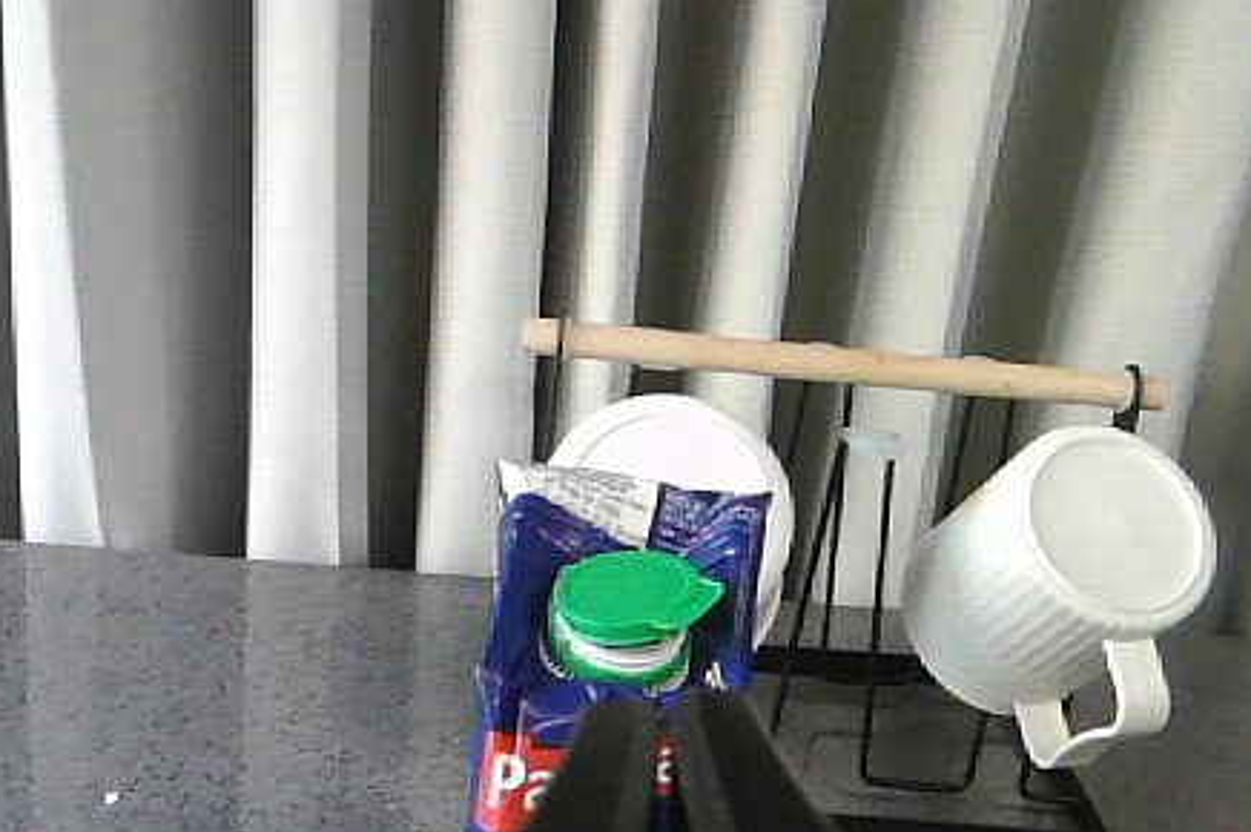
Quick one: is the white ribbed mug at column 1080, row 552 under 90 millimetres wide? Answer: No.
what depth is the white ribbed mug at column 1080, row 552 at
Answer in mm. Roughly is fine. Answer: 469
